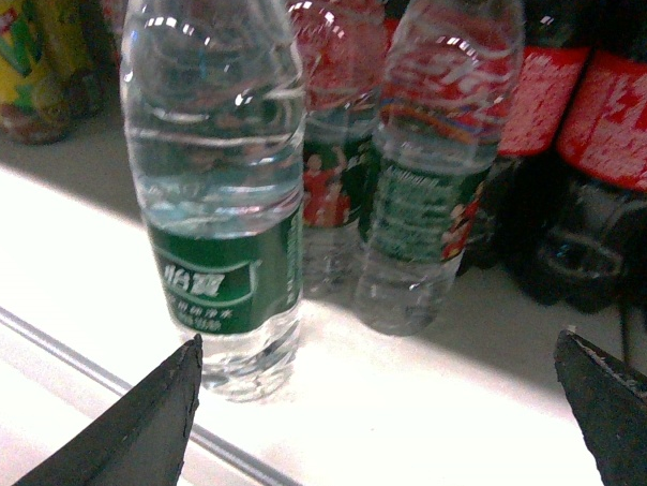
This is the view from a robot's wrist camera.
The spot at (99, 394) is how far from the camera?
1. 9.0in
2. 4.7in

1

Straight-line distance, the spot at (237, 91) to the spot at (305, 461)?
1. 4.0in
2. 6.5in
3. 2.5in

2

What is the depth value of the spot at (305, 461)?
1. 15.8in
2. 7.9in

2

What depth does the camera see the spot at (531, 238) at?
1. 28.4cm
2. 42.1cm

1

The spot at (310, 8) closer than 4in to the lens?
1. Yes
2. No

2

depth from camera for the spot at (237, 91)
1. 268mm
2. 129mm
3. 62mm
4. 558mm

2

